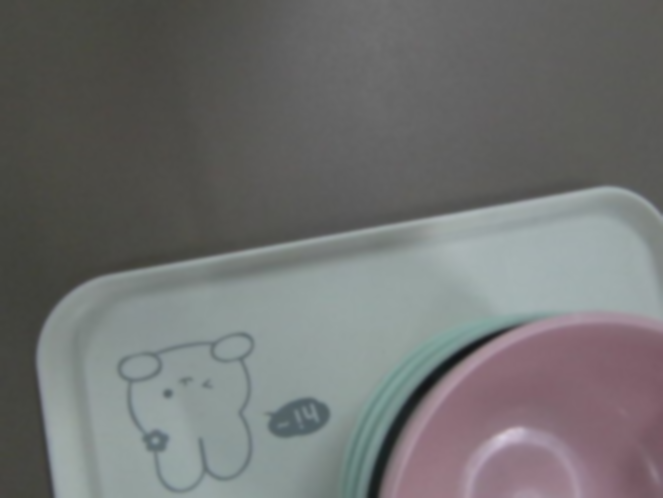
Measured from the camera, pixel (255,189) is 26.7 cm away.
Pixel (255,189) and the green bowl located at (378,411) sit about 11.9 cm from each other.
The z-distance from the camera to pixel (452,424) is 20.4 cm.
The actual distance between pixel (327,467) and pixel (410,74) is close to 19.9 cm.
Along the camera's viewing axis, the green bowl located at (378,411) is 24.4 cm out.
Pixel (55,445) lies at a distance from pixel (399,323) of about 16.0 cm.
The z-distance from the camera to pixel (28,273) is 24.7 cm.
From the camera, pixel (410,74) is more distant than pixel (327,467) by 3.9 cm.
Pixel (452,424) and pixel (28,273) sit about 19.4 cm from each other.
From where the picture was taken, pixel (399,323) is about 26.4 cm away.
